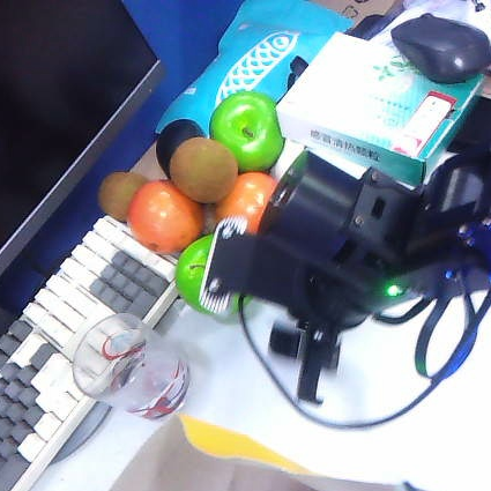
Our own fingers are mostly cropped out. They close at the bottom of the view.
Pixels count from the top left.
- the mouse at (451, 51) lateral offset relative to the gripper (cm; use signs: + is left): -17.4
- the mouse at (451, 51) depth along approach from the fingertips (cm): 40.5
